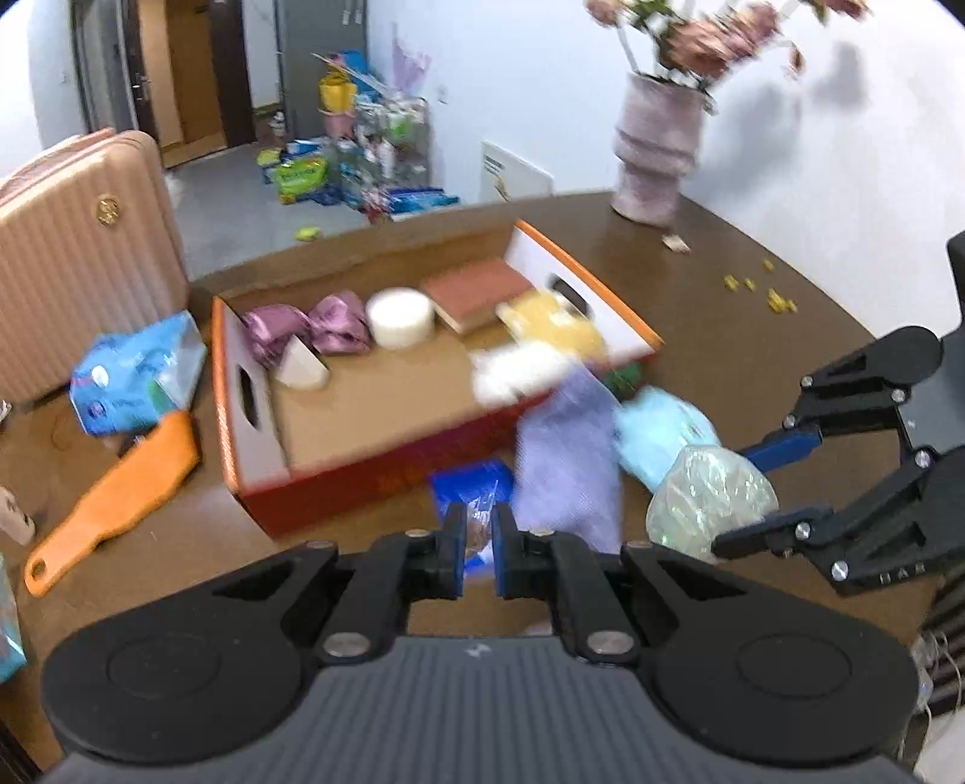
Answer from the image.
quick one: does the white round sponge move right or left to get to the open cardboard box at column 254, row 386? left
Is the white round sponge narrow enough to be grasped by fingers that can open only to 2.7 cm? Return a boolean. false
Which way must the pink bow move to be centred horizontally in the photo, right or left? right
